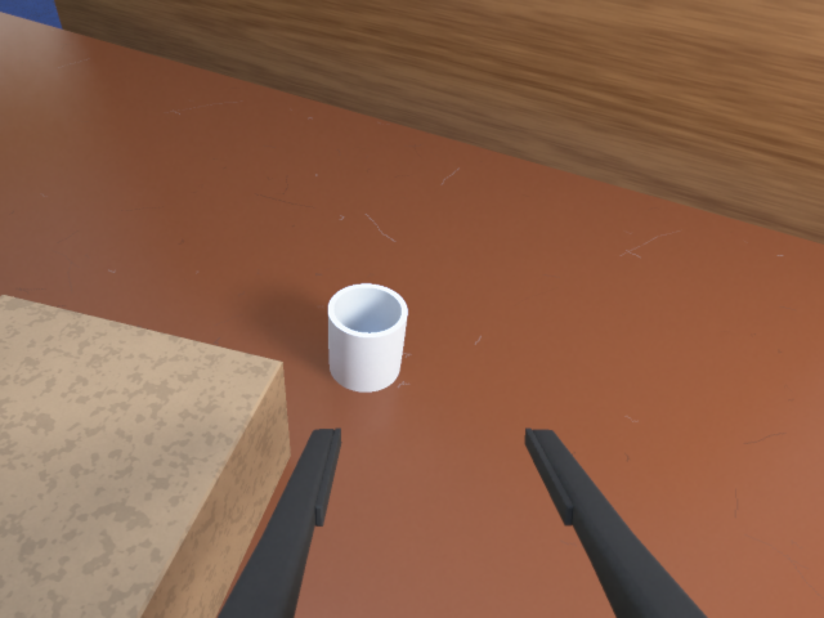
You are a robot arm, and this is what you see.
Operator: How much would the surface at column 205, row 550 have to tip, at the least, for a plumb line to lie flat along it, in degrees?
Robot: 0 deg
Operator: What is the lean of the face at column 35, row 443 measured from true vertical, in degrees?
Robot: 90 deg
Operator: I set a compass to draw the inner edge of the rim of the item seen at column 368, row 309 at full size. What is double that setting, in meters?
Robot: 0.030 metres
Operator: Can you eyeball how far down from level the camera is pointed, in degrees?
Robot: 42 deg
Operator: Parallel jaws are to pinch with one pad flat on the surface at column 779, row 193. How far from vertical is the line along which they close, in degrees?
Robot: 90 deg
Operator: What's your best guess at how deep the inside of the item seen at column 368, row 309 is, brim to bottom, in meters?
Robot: 0.030 metres
